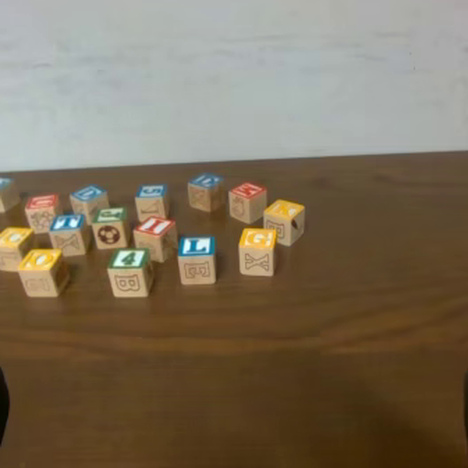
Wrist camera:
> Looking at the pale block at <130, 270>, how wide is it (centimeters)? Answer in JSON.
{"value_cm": 3.5}
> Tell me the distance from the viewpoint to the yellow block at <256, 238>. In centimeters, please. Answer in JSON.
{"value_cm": 39.5}
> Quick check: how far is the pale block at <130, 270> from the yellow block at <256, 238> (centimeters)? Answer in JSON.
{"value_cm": 11.1}
